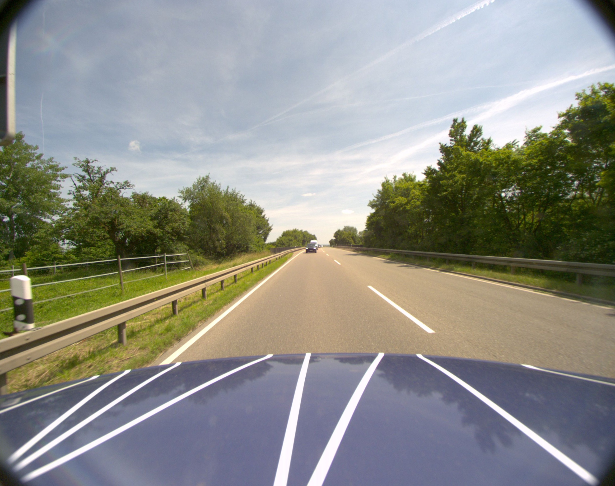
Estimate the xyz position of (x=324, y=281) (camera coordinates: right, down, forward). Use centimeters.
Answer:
(67, 156, 933)

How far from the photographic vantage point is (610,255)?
709 centimetres

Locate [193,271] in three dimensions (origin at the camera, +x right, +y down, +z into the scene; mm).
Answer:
(-7855, 1780, 14752)

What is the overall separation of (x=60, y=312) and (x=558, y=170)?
2209cm

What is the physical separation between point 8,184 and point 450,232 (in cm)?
4043

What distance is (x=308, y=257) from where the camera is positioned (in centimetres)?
2449

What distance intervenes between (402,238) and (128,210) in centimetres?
2602

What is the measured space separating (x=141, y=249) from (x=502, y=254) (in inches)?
949

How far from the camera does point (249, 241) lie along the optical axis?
84.7 feet

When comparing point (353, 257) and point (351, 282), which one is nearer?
point (351, 282)

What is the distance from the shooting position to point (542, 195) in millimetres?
9468

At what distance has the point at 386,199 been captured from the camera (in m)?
26.4

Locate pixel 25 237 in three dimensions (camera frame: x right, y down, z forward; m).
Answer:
(-29.02, -0.84, 22.16)

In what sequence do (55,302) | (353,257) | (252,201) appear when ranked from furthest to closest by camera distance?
1. (252,201)
2. (353,257)
3. (55,302)

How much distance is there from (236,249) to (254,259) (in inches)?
173

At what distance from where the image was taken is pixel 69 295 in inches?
350

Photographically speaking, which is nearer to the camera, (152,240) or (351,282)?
(351,282)

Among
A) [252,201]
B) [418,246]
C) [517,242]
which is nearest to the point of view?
[517,242]

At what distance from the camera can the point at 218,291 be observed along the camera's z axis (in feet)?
26.8

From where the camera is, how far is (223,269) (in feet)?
56.7

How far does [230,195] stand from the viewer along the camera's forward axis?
22491mm

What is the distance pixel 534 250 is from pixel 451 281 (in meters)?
5.81

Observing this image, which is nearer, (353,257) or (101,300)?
(101,300)
